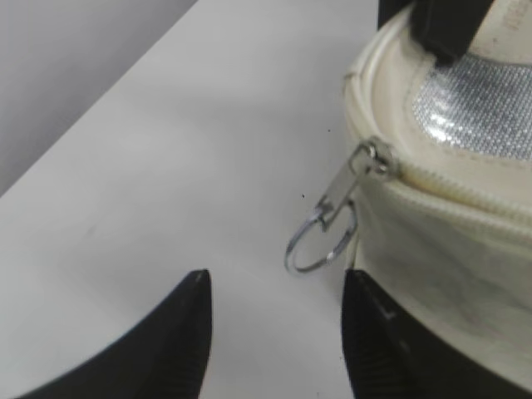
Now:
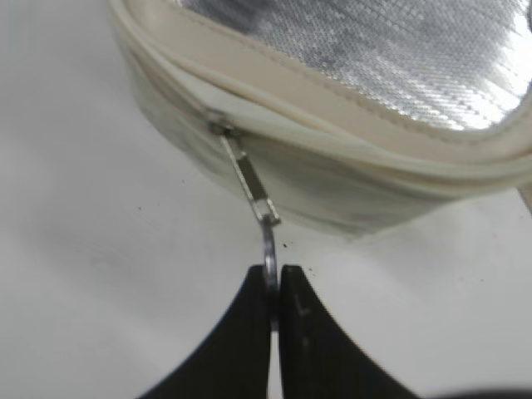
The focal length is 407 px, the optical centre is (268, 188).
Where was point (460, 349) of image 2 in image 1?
out of view
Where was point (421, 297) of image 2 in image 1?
out of view
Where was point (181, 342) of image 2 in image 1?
out of view
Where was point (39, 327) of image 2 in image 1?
out of view
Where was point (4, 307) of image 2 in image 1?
out of view
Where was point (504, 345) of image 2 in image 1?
out of view
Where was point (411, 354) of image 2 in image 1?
out of view
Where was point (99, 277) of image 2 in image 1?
out of view
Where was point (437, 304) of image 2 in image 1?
out of view
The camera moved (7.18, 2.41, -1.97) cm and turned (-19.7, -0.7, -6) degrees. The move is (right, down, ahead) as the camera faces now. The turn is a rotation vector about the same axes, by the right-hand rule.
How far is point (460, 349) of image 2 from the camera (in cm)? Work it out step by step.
Match in image 1: out of view, so can't triangulate
Estimated depth ~ 16.3 cm
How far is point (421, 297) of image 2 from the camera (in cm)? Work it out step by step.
Match in image 1: out of view, so can't triangulate
Estimated depth ~ 16.8 cm
